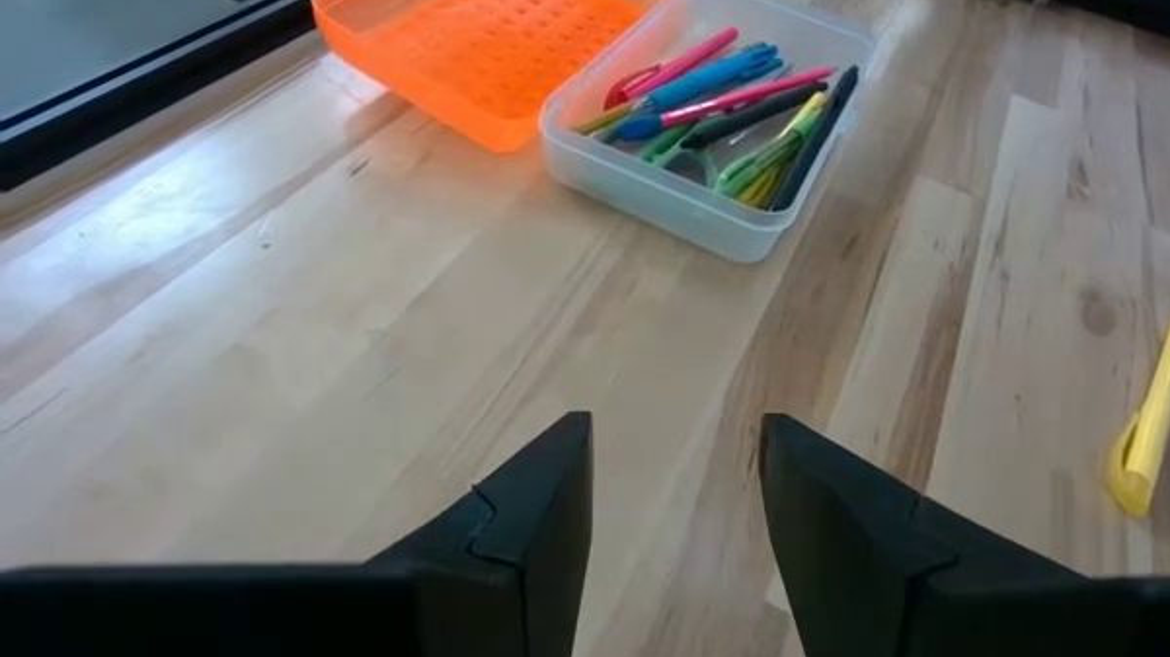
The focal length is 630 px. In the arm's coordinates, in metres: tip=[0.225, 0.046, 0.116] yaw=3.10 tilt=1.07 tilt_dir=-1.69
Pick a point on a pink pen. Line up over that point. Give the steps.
Pink pen: at (683, 65)
Where the gripper would land: (610, 643)
Gap right in the picture ~ 0.034 m
Gap up in the picture ~ 0.328 m
Picture right, in the arm's axes = (cos(yaw), sin(yaw)) = (cos(3.10), sin(3.10)) = (-0.999, 0.042)
Picture up, in the arm's axes = (-sin(yaw), cos(yaw)) = (-0.042, -0.999)
Move = gap right * picture right + gap up * picture up = 0.034 * (-0.999, 0.042) + 0.328 * (-0.042, -0.999) = (-0.048, -0.326) m
Goal = tip + move = (0.225, 0.046) + (-0.048, -0.326) = (0.177, -0.280) m
Length of the move = sqrt((-0.048)**2 + (-0.326)**2) = 0.330 m
Lined up to begin with (within 0.02 m)? 0.330 >= 0.02, so no
